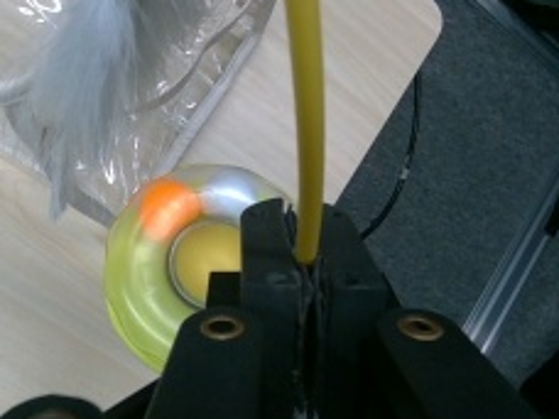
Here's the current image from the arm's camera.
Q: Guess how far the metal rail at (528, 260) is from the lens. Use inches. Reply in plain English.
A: Looks like 50.8 inches.
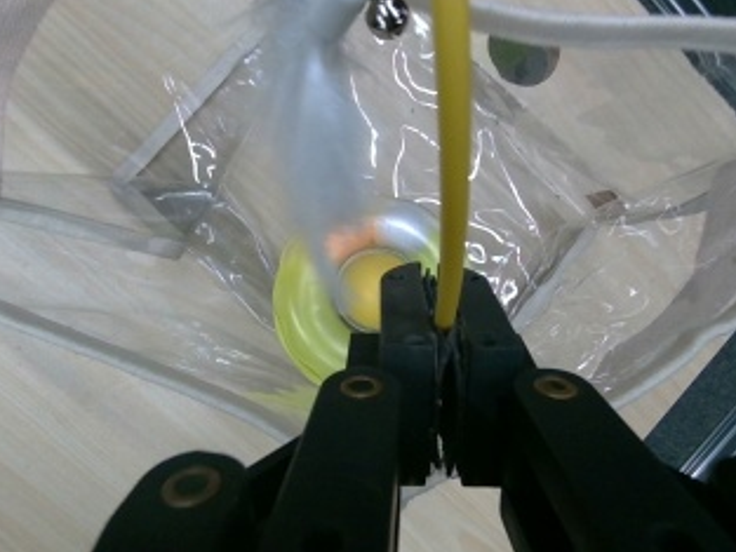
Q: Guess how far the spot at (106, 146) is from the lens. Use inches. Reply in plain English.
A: Looks like 12.0 inches.
